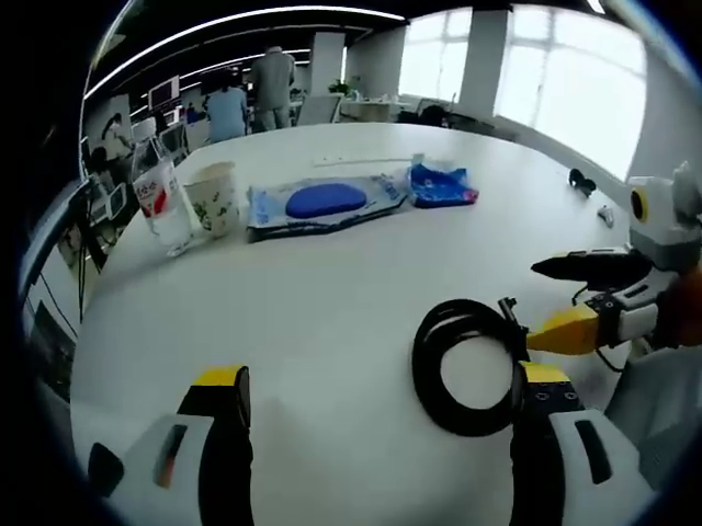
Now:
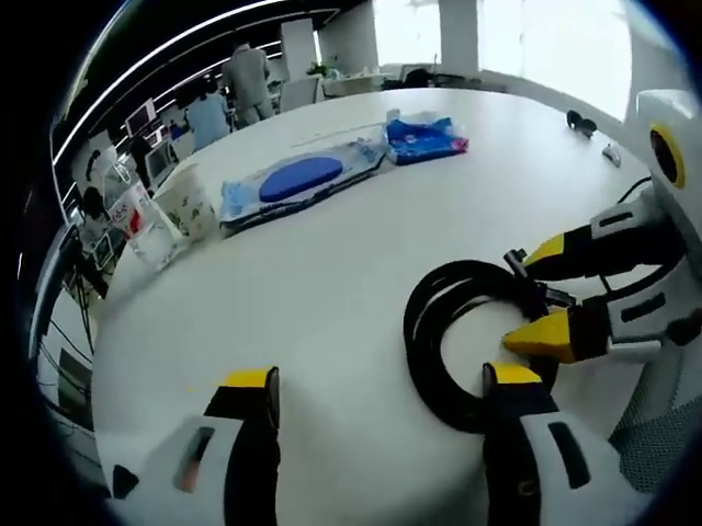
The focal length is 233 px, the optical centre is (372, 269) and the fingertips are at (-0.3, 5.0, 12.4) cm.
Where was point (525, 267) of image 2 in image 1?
[513, 314]
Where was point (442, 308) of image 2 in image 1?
[446, 334]
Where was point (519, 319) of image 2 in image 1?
[503, 354]
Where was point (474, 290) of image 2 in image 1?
[472, 325]
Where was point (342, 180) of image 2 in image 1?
[367, 212]
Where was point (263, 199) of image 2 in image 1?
[290, 214]
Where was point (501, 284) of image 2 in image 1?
[494, 323]
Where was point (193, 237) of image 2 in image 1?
[214, 232]
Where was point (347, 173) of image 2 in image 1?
[371, 207]
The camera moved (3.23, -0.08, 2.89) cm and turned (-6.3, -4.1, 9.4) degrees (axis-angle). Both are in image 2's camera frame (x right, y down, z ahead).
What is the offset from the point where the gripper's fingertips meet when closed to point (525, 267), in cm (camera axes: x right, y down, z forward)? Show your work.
In image 1: (513, 314)
Lens distortion: too large to triangulate
Depth by eye ≈ 13.6 cm
Right of the camera ≈ 10.7 cm
Down from the camera ≈ -0.1 cm
From the fingertips = (right, down, depth) - fingertips = (10.7, -0.1, 13.6) - (-0.3, 5.0, 12.4) = (11.0, -5.1, 1.2) cm
Between the fingers? no
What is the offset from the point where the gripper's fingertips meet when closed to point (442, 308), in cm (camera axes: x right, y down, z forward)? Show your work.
In image 1: (446, 334)
Lens distortion: too large to triangulate
Depth by eye ≈ 13.9 cm
Right of the camera ≈ 4.4 cm
Down from the camera ≈ 2.4 cm
From the fingertips = (right, down, depth) - fingertips = (4.4, 2.4, 13.9) - (-0.3, 5.0, 12.4) = (4.7, -2.6, 1.5) cm
Between the fingers? no
